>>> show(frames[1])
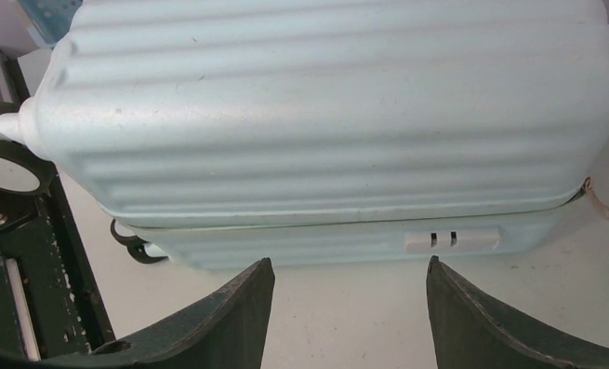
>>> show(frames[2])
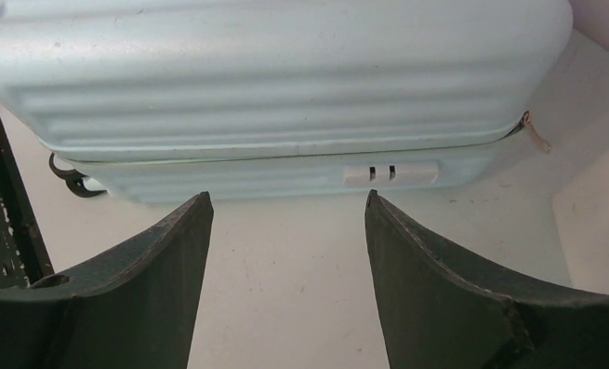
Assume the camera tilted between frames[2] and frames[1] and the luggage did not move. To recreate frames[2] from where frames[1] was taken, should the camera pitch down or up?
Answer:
Down.
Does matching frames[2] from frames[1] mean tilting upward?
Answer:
No.
